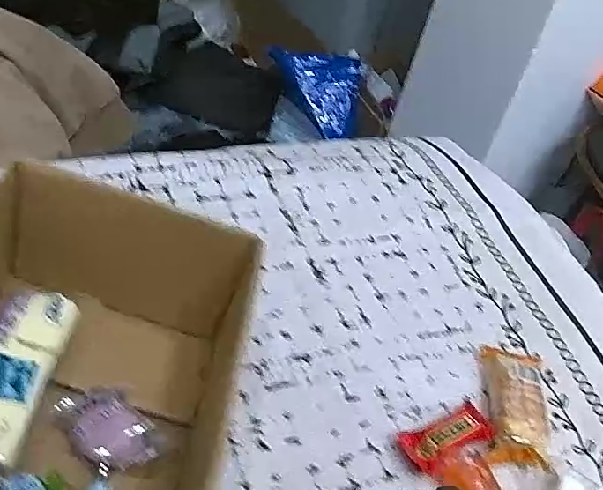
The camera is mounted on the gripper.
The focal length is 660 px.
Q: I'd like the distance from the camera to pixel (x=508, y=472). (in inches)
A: It's about 15.7 in away.
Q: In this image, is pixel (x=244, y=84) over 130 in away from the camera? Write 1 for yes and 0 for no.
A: 0
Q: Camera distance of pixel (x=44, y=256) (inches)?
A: 15.3 in.
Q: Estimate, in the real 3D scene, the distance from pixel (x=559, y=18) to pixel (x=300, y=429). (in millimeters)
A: It comes to 770 mm.
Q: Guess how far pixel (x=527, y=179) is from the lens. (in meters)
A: That's 1.117 m.
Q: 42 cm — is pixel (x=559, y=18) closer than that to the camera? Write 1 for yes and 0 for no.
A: 0
